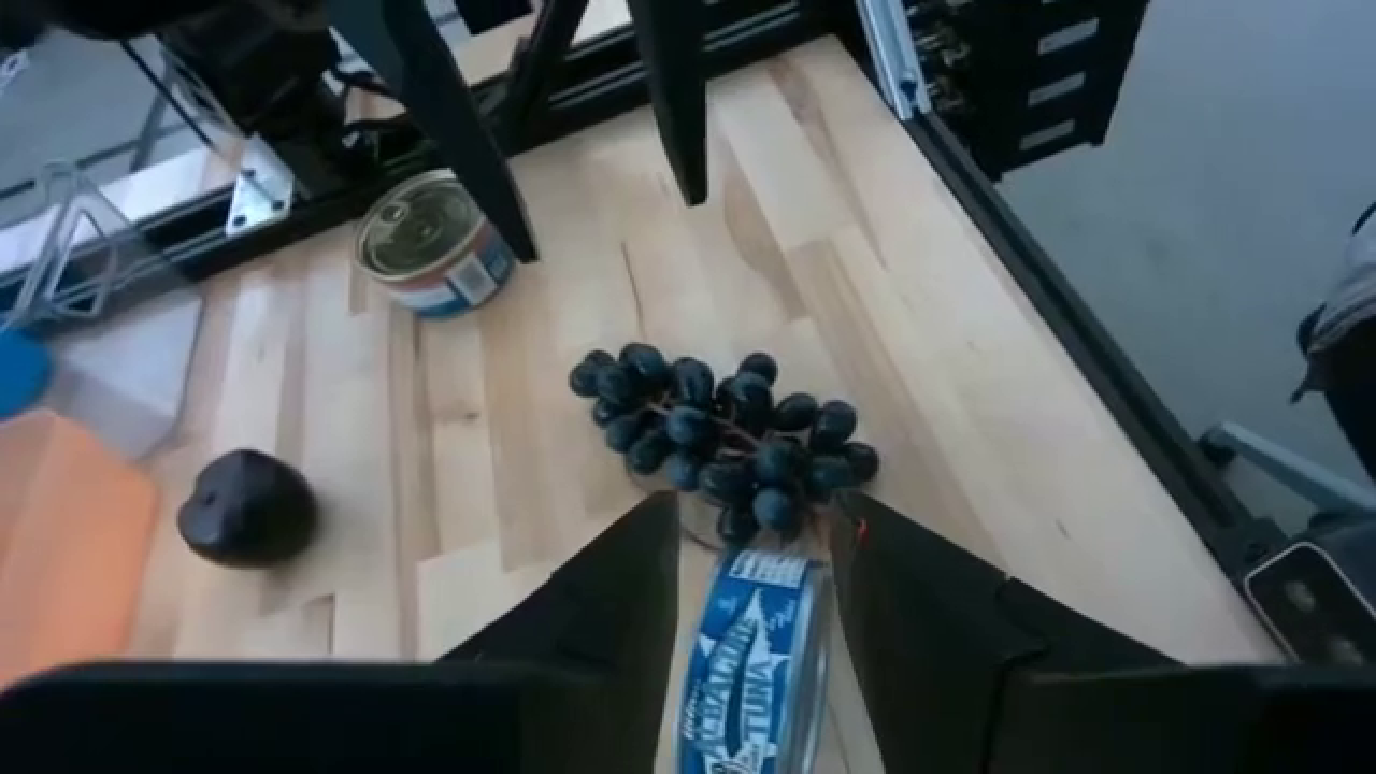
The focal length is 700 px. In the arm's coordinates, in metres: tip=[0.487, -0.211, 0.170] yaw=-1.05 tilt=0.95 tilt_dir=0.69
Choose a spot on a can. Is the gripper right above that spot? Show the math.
Can: at (753, 628)
Spot straight below the gripper: (823, 672)
Gap right in the picture: about -0.018 m
Gap up in the picture: about 0.009 m
Picture right, in the arm's axes = (cos(yaw), sin(yaw)) = (cos(-1.05), sin(-1.05)) = (0.498, -0.867)
Picture up, in the arm's axes = (-sin(yaw), cos(yaw)) = (0.867, 0.498)
Move = gap right * picture right + gap up * picture up = -0.018 * (0.498, -0.867) + 0.009 * (0.867, 0.498) = (-0.001, 0.020) m
Goal = tip + move = (0.487, -0.211) + (-0.001, 0.020) = (0.486, -0.191) m
Distance to move = sqrt((-0.001)^2 + 0.020^2) = 0.02002 m
Lined up (within 0.02 m)? 0.02002 >= 0.02, so no
